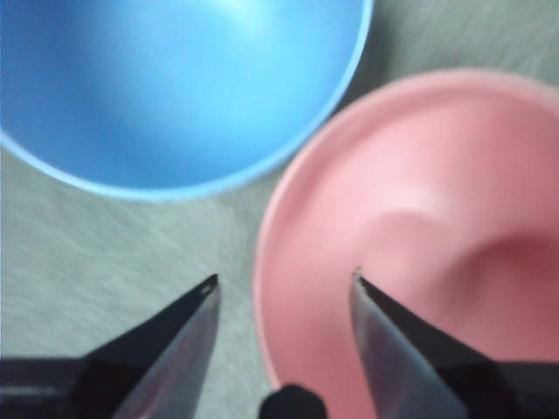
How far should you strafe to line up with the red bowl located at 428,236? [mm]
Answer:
right: 69
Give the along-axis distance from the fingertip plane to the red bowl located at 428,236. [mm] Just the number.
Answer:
58
